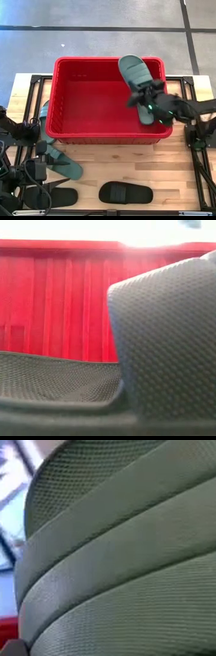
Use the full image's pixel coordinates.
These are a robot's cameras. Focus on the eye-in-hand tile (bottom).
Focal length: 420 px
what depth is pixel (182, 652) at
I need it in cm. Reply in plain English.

Its depth is about 7 centimeters.

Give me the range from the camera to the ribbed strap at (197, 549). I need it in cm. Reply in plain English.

Roughly 8 centimeters.

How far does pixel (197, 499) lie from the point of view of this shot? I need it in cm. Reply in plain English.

The camera is 9 centimeters from pixel (197, 499).

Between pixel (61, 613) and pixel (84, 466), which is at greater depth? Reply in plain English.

It would be pixel (84, 466).

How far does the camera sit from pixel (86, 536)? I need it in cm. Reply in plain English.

Roughly 10 centimeters.

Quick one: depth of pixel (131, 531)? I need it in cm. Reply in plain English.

9 centimeters from the camera.

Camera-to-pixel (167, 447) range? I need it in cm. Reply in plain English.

Maybe 10 centimeters.

